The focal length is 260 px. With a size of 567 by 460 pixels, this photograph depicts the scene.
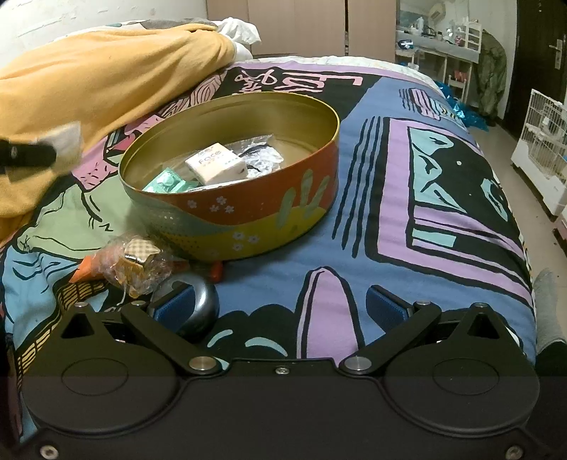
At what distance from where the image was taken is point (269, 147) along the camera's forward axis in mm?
369

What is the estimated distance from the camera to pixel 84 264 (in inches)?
10.12

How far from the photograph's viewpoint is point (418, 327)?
69 millimetres

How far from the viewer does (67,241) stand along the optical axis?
0.952 ft

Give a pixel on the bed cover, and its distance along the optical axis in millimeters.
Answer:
(442, 212), 266 millimeters

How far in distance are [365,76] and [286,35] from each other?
5.190 ft

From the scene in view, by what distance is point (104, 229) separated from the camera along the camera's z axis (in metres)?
0.30

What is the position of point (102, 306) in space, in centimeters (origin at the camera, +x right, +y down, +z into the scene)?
(-17.7, 8.4, 20.9)

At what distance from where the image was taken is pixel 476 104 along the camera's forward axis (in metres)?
2.02

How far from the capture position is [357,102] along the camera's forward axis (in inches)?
20.03

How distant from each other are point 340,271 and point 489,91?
2973 mm

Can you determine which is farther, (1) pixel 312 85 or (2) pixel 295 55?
(2) pixel 295 55

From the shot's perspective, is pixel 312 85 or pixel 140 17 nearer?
pixel 312 85

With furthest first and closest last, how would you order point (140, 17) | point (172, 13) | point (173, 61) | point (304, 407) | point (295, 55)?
point (295, 55) → point (172, 13) → point (140, 17) → point (173, 61) → point (304, 407)

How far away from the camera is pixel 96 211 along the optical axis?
331 mm

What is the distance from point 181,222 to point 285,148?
0.21 metres

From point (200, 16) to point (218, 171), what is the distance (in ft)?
7.57

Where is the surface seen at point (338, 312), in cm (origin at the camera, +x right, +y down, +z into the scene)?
(4.5, 7.2, 19.8)
